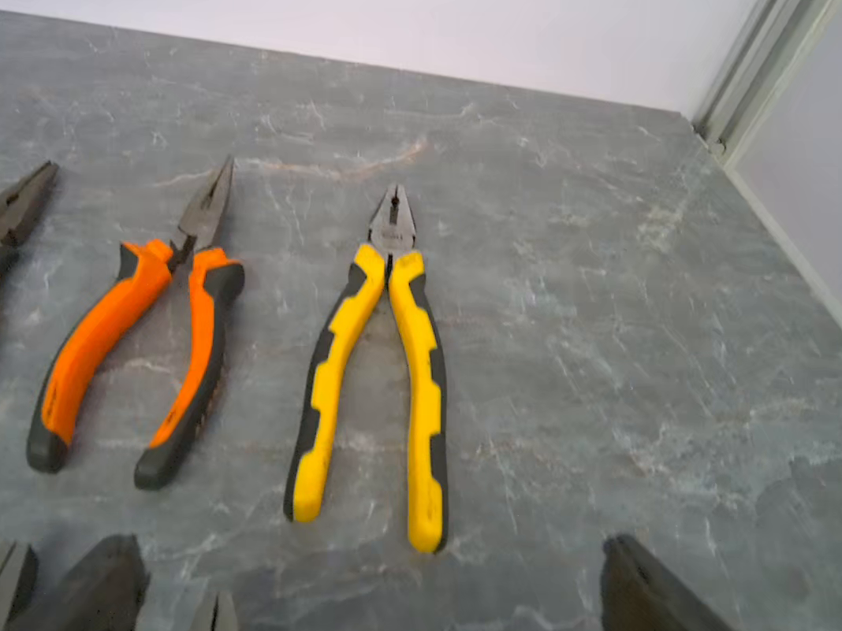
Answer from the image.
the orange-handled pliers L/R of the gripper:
Left
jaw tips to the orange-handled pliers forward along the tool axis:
0.133 meters
